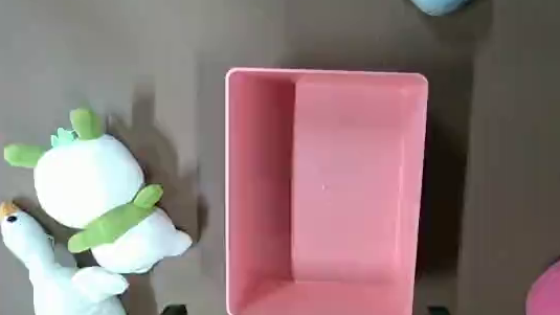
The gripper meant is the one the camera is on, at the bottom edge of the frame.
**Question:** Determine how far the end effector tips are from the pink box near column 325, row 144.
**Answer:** It measures 437 millimetres.

